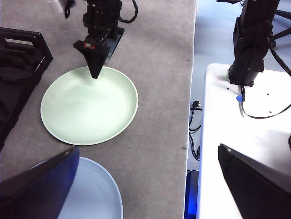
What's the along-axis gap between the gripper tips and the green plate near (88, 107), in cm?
31.2 centimeters
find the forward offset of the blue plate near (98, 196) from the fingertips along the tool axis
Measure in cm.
16.5 centimeters
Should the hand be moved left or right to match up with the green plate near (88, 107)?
left
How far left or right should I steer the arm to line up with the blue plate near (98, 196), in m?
left: 0.087 meters
